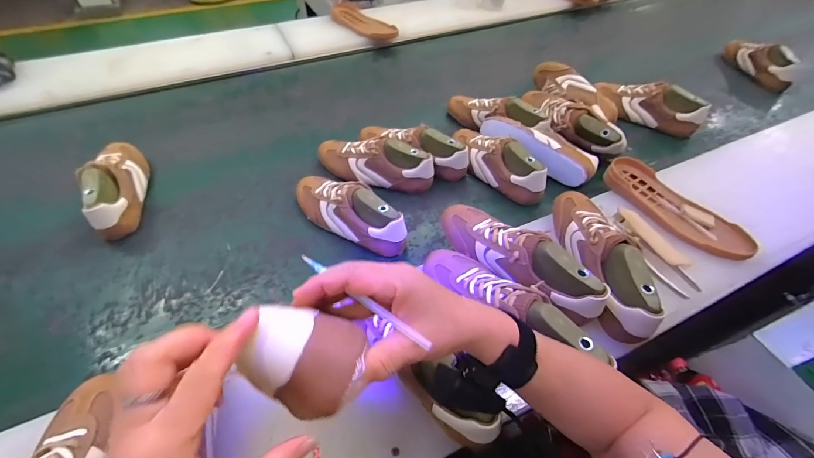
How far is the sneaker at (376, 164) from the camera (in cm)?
76.7
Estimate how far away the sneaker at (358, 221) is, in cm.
66.3
